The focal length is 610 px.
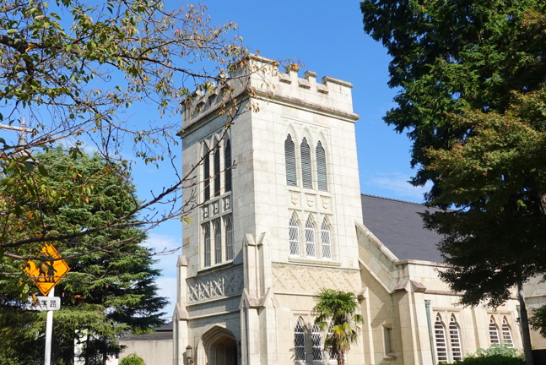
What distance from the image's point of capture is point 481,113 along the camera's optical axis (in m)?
13.2

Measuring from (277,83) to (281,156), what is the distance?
3756 mm

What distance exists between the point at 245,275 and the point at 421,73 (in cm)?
1287

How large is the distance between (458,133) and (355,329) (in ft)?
48.7

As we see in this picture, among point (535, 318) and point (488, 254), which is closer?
point (488, 254)

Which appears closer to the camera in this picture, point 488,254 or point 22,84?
point 22,84

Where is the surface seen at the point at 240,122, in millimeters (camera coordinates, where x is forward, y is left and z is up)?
(29392, 1613, 2883)

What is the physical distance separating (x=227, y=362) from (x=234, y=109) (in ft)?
75.4

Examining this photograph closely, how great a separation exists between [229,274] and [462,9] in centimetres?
1600

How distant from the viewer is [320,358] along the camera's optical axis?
26.5 metres

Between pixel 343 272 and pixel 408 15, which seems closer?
pixel 408 15

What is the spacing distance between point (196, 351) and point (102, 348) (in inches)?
352

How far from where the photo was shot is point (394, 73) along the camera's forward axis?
56.8ft

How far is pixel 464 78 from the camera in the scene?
48.6ft

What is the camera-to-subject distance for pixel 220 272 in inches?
1105

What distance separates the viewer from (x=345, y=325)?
2621 centimetres

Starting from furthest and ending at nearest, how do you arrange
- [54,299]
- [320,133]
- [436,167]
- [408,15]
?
[320,133], [408,15], [436,167], [54,299]

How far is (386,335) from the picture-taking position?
28.0 metres

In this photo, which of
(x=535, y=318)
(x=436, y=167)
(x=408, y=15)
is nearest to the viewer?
(x=436, y=167)

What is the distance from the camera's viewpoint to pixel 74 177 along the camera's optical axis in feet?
27.7

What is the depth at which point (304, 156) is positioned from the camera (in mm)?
30582

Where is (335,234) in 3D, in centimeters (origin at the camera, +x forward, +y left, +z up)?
(2999, -301, -253)

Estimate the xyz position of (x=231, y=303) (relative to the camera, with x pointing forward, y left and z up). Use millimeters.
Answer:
(26780, 1841, -5339)
